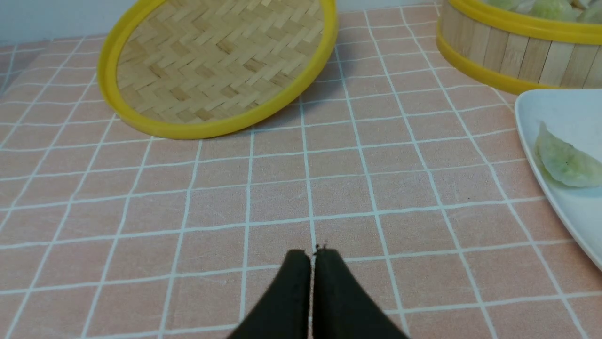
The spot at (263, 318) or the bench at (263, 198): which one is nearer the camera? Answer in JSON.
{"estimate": "spot at (263, 318)"}
